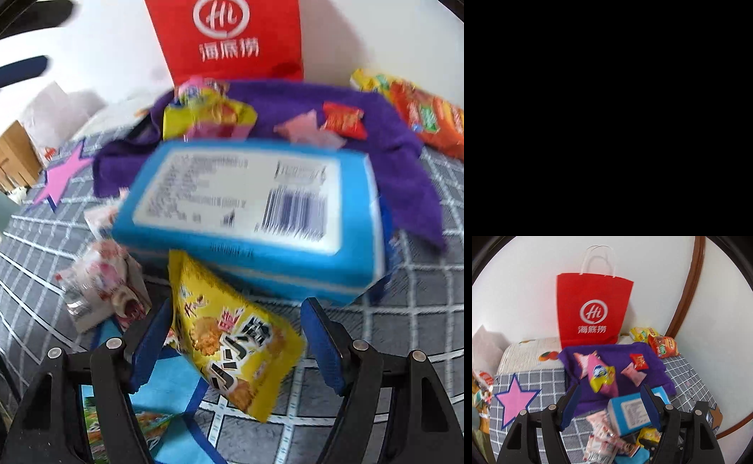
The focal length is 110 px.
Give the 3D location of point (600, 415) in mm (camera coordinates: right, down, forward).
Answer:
(-24, 143, 241)

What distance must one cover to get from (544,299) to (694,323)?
813 mm

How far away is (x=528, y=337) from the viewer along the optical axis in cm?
37.6

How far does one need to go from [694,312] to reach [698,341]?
189 mm

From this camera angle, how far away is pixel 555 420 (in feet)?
0.200

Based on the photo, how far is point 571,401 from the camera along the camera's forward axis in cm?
8.4

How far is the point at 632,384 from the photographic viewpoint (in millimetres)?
333

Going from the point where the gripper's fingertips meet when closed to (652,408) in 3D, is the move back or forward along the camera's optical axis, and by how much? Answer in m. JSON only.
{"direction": "back", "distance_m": 0.052}

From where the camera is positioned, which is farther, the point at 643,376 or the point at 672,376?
the point at 672,376

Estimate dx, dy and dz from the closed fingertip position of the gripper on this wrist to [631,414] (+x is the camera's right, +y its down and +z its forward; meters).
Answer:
(0.046, 0.089, 0.078)

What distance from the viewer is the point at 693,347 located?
54.6 cm

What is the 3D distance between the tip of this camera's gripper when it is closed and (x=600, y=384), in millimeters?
139

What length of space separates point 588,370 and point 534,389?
0.177m

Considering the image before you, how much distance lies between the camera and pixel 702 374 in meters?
0.496

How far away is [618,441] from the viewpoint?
0.182 metres

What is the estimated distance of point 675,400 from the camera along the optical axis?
1.022ft

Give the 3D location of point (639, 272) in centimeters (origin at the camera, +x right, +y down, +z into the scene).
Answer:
(12.3, -37.0, 34.5)

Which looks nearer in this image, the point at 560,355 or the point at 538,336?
the point at 560,355

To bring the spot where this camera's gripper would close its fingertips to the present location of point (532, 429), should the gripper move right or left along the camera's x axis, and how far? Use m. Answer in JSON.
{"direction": "left", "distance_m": 0.060}

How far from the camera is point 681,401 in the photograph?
307 millimetres

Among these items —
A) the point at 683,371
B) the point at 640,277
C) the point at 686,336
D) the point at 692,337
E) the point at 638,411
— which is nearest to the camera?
the point at 638,411

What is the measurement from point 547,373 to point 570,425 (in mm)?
177

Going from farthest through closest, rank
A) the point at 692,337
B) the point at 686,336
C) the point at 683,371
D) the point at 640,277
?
the point at 686,336, the point at 692,337, the point at 683,371, the point at 640,277

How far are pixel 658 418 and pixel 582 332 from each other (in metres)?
0.342

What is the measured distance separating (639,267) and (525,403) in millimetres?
638

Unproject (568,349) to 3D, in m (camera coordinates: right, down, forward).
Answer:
(-0.142, -0.029, 0.346)
